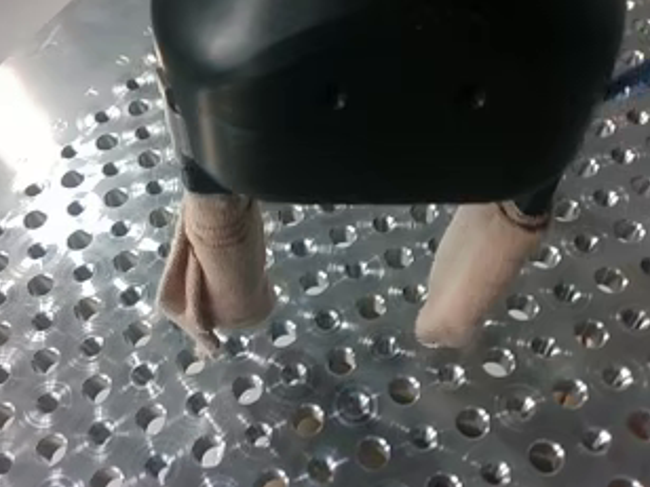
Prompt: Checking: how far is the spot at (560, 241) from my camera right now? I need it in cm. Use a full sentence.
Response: The spot at (560, 241) appears at a camera distance of 20.4 cm.

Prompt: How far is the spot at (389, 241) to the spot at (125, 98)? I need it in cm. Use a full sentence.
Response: The 3D distance between the spot at (389, 241) and the spot at (125, 98) comes to 12.5 cm.

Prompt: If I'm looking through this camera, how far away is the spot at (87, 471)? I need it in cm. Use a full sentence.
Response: The camera's distance to the spot at (87, 471) comes out to 17.4 cm.

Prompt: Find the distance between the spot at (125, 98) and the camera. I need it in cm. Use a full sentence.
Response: From the viewpoint of this photo, the spot at (125, 98) is 25.7 cm away.

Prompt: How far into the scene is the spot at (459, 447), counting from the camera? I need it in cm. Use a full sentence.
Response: The spot at (459, 447) lies at roughly 17.0 cm from the camera.

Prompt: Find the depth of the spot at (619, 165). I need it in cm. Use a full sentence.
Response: The z-distance from the camera to the spot at (619, 165) is 22.0 cm.

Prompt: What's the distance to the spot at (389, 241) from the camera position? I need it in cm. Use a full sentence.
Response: The spot at (389, 241) is at a depth of 20.9 cm.

